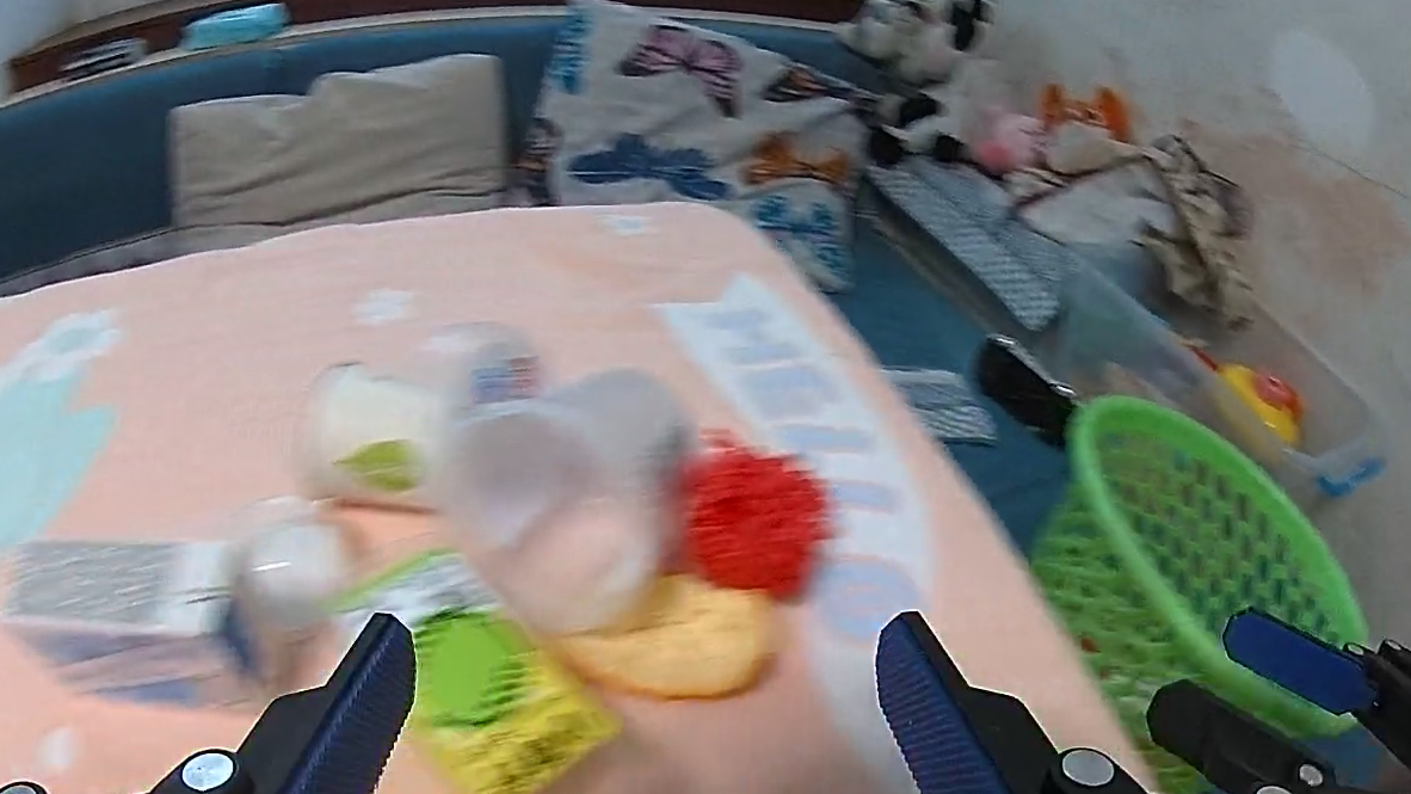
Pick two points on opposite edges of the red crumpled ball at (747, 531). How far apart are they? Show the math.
Actual span ≈ 5.9 cm
Edges: (728, 589), (774, 453)
Span in the image = √((774 - 728)² + (589 - 453)²) = 144 px
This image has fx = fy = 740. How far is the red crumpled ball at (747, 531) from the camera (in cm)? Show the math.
Distance = focal length × actual span / span in the image = 740 × 5.9 / 144 = 30.3 cm
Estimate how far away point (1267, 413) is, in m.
0.574
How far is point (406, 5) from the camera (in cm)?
125.7
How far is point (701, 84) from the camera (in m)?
1.133
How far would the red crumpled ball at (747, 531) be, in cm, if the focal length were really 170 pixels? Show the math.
Distance = focal length × actual span / span in the image = 170 × 5.9 / 144 = 7.0 cm
